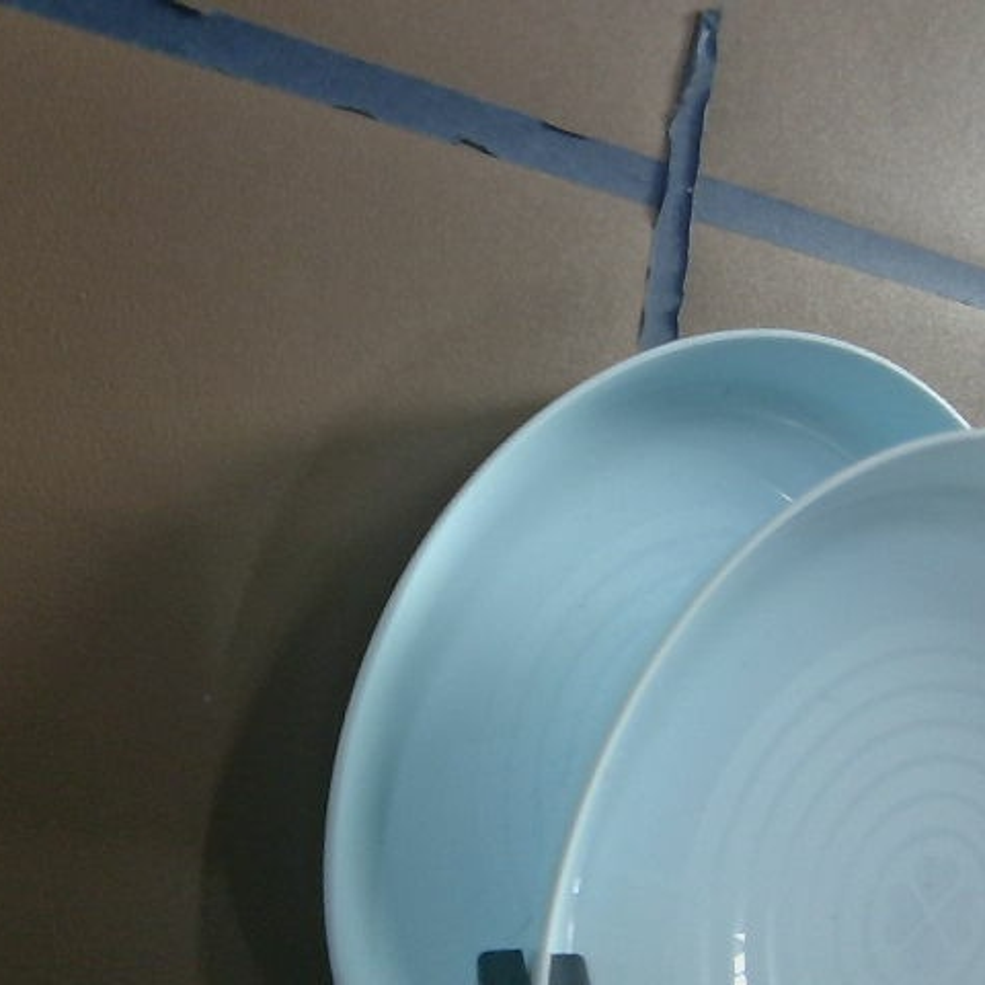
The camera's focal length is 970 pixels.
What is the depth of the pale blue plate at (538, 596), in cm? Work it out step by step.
Actual span ≈ 13.9 cm
Edges: (328, 920), (813, 337)
Span in pixels = √((813 − 328)² + (920 − 337)²) = 758 px
Distance = focal length × actual span ÷ span in pixels = 970 × 13.9 ÷ 758 = 17.8 cm
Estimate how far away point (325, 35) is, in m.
0.163
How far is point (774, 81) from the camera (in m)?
0.204
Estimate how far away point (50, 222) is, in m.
0.146
